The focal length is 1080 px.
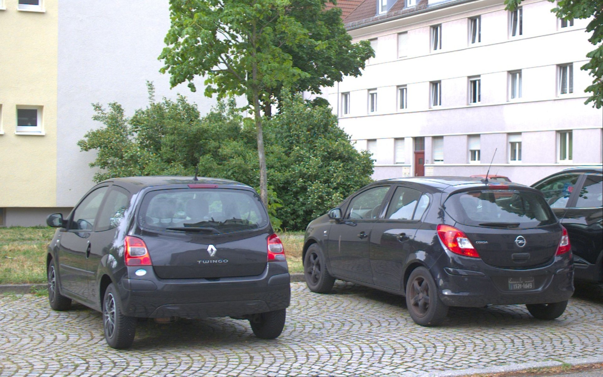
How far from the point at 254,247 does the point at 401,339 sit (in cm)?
180

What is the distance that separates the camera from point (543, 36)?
5062cm

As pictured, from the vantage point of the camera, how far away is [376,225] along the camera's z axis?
12.0 m

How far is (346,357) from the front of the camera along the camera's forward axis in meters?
9.34

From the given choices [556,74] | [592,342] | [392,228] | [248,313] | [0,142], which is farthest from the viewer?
[556,74]

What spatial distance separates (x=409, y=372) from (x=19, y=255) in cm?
931

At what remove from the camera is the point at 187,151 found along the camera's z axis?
2351 centimetres

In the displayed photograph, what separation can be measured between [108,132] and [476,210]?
46.3ft

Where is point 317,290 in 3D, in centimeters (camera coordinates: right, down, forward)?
(22, 131, 1336)

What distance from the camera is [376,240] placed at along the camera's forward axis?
11885 millimetres

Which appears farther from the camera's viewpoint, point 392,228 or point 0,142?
point 0,142

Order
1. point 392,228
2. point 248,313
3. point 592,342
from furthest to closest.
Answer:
1. point 392,228
2. point 592,342
3. point 248,313

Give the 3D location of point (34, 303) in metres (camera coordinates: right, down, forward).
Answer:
(-2.96, 1.31, 12.01)

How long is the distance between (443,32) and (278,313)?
50957 millimetres

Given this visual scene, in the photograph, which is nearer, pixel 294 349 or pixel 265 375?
pixel 265 375

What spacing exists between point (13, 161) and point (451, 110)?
3682cm

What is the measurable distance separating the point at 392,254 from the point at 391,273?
202 mm

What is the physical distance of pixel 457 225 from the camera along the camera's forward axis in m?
10.7

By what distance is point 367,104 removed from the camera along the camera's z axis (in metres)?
66.2

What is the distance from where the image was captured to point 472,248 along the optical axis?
34.2 feet

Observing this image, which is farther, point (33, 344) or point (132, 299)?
point (33, 344)

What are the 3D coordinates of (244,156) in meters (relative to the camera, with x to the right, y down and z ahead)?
(-1.18, -0.59, 22.91)

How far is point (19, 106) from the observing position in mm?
24201
